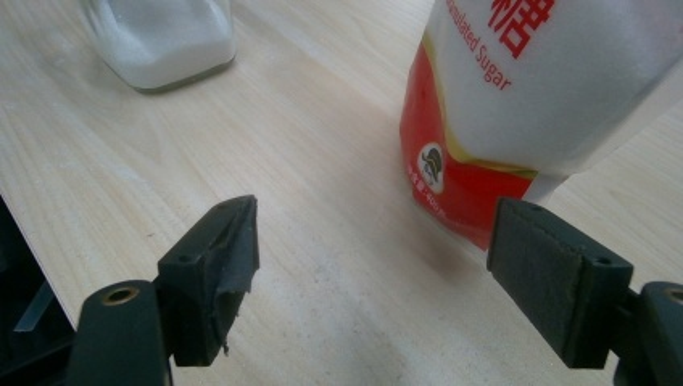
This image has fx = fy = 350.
> Tell me the distance from the viewpoint to pixel (271,66).
1: 17 cm
2: 24 cm
2
> What's the camera depth reading for pixel (496,221)?
1: 10 cm
2: 15 cm
1
> What's the camera depth reading for pixel (120,114)?
1: 20 cm
2: 63 cm
3: 35 cm
1
> Estimate depth: pixel (89,82).
1: 5 cm
2: 10 cm
3: 21 cm
3
> How far away from the viewer does pixel (434,328) sit?
1: 4 cm
2: 7 cm
3: 15 cm
3
> What's the depth of pixel (408,332) in this frame?
1: 15 cm
2: 8 cm
1
> what depth is pixel (226,65) at
1: 12 cm
2: 24 cm
2
> What distance separates pixel (271,66) from pixel (120,114)?
1: 15 cm
2: 7 cm
3: 10 cm
3
